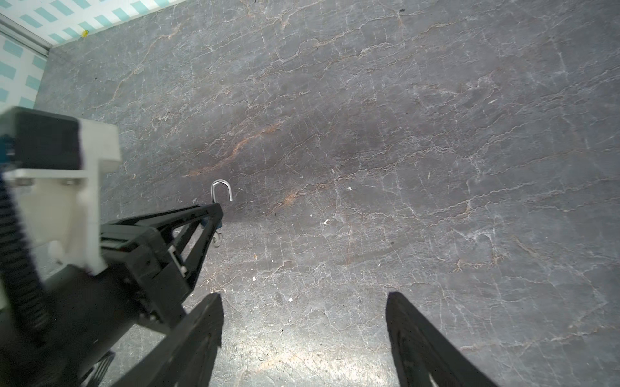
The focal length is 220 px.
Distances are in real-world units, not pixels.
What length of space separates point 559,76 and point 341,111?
22.1 cm

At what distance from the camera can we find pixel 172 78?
15.53 inches

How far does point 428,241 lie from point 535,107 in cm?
16.8

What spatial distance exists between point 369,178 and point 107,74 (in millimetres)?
574

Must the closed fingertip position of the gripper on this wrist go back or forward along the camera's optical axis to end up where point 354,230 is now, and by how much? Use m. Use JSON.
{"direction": "forward", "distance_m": 0.156}

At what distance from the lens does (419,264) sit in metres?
0.224

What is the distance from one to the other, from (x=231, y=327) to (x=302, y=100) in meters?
0.294

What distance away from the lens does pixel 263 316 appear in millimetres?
261

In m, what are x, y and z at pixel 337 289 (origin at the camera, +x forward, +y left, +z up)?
(0.243, -0.037, -0.109)

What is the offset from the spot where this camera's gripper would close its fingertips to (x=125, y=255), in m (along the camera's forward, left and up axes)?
(0.032, 0.104, 0.012)

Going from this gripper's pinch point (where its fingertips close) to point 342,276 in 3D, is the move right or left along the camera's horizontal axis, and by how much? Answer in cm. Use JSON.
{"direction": "right", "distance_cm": 4.3}

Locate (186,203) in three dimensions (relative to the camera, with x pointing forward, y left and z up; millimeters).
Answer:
(329, 179, -25)

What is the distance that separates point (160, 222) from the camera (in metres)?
0.165

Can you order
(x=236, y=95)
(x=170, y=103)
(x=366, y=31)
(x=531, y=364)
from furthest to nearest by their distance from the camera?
(x=170, y=103), (x=236, y=95), (x=366, y=31), (x=531, y=364)

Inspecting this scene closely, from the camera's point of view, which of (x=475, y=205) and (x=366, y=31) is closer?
(x=475, y=205)

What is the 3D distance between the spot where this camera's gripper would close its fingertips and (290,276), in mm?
175

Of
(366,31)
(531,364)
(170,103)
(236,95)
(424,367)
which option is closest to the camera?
(424,367)

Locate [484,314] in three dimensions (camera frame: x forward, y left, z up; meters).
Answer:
(0.201, -0.167, -0.113)

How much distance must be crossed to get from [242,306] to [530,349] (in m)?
0.286

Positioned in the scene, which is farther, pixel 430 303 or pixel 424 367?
pixel 430 303

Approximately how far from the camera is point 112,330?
0.133 meters

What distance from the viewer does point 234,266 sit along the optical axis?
0.936ft

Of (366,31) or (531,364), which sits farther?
(366,31)

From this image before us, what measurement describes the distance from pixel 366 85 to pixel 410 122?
73 mm

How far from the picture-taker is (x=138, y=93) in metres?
0.415

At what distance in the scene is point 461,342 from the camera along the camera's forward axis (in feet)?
0.663

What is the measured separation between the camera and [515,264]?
20.2 centimetres
